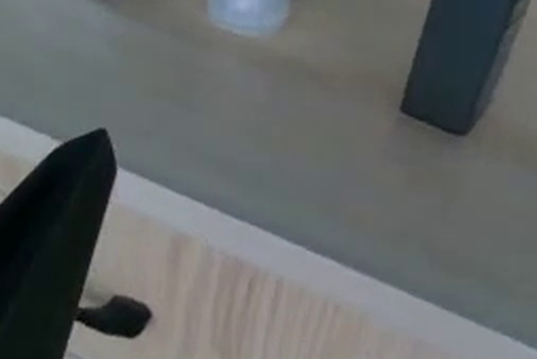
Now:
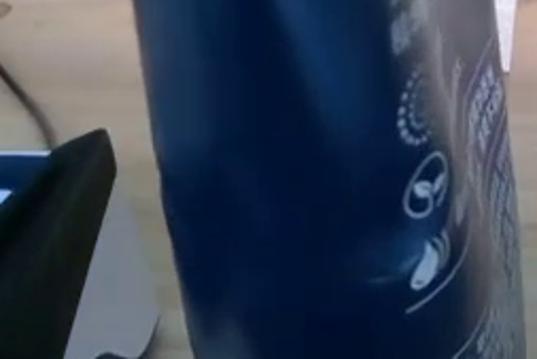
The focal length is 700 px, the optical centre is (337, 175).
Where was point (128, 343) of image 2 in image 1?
out of view
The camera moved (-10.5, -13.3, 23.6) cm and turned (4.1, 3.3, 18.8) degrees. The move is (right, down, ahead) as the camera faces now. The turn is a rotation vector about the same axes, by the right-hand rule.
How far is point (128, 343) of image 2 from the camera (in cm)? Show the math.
In image 1: out of view, so can't triangulate
Depth: about 19.6 cm
